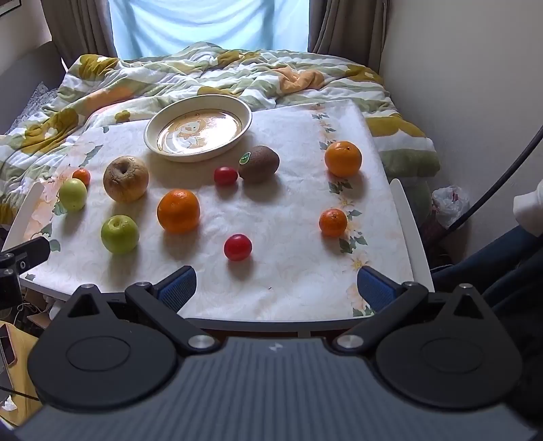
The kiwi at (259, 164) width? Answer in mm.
58 mm
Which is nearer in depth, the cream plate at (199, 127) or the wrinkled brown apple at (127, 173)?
The wrinkled brown apple
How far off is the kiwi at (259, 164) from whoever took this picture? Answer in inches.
13.5 in
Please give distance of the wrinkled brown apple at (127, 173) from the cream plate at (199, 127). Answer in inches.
7.2 in
